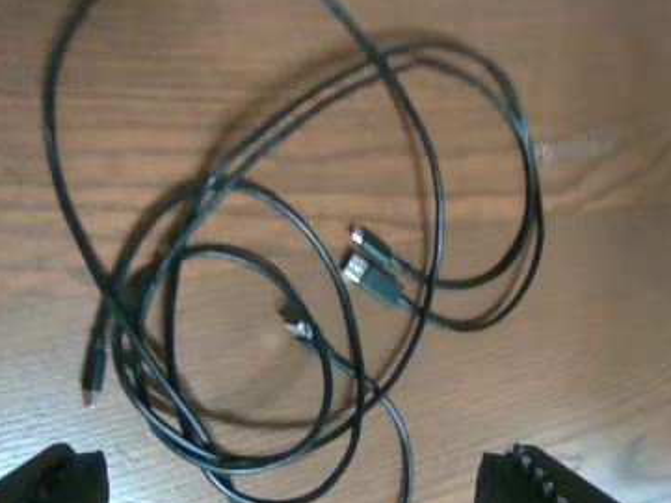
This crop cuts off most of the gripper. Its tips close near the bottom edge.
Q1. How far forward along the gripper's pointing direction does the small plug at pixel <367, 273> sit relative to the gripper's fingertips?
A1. Estimated 235 millimetres.

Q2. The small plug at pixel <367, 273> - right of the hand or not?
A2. Yes.

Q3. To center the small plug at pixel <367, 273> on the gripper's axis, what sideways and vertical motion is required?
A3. Move the gripper 41 millimetres right and 81 millimetres down.

